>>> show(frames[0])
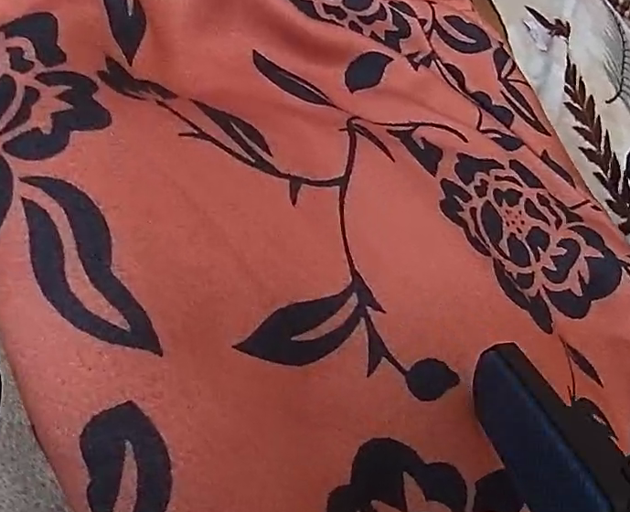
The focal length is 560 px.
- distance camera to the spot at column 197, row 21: 0.15 m.
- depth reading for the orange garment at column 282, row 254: 0.12 m.
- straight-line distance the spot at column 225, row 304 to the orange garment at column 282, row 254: 0.02 m.
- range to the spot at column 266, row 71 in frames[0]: 0.16 m.
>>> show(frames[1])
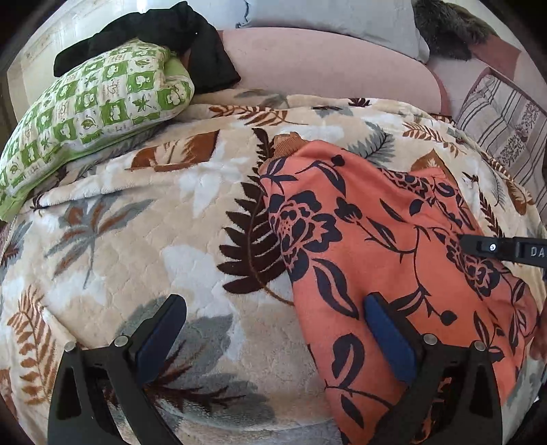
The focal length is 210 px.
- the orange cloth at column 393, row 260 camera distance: 0.11 m.
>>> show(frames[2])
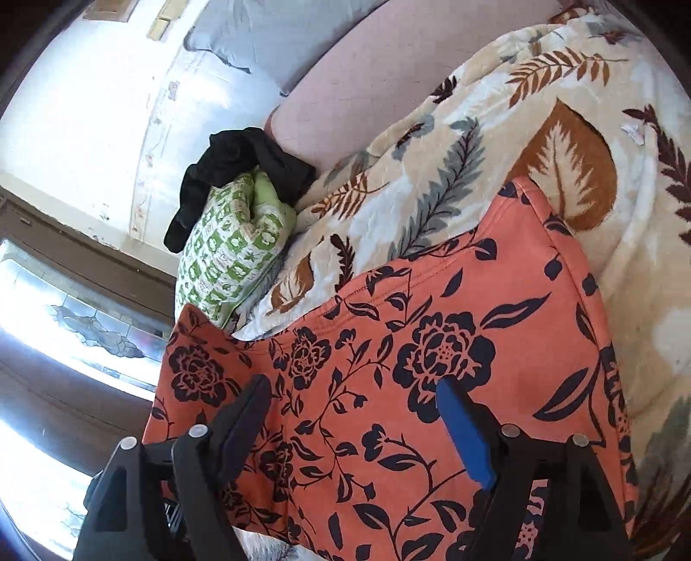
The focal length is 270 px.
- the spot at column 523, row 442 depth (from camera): 0.06 m.
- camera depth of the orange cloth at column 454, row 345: 0.16 m.
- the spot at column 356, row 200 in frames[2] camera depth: 0.39 m.
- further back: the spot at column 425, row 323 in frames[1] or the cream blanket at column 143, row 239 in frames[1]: The cream blanket at column 143, row 239 in frames[1].
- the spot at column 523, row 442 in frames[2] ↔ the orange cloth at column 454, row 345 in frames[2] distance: 0.10 m.
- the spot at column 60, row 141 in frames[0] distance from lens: 0.10 m.
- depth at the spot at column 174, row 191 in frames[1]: 0.21 m.
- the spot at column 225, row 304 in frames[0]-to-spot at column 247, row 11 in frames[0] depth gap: 0.05 m.
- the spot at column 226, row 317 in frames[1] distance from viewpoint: 0.14 m.
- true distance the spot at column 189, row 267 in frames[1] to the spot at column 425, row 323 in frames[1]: 0.17 m.
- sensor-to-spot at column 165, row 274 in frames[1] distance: 0.15 m.
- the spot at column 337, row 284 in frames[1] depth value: 0.10 m.
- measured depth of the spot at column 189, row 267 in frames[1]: 0.16 m.
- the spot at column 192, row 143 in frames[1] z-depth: 0.25 m.
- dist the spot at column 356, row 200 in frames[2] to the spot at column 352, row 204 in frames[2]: 0.01 m.
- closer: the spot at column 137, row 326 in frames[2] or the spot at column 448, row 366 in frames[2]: The spot at column 448, row 366 in frames[2].
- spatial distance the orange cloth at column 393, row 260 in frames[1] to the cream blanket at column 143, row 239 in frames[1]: 0.20 m.
